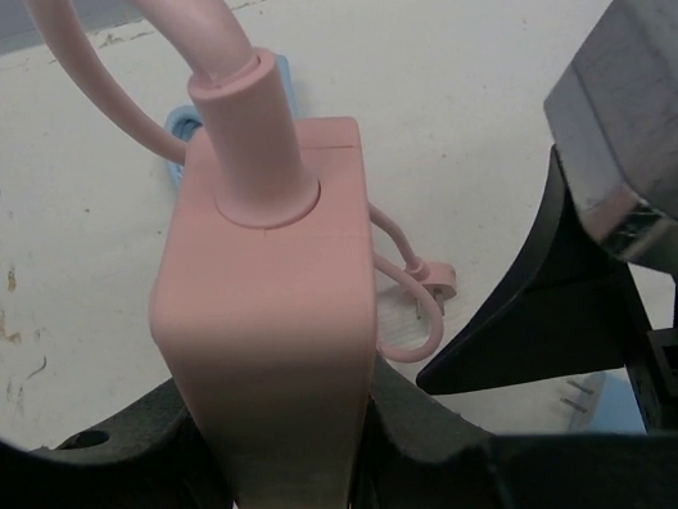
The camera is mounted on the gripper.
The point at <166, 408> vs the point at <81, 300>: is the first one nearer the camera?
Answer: Yes.
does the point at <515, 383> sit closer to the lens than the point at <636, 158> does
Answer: No.
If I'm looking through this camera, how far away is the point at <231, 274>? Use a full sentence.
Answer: The z-distance from the camera to the point at <231, 274> is 65 millimetres.
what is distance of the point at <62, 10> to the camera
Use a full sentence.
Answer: The range from the camera to the point at <62, 10> is 74 millimetres.
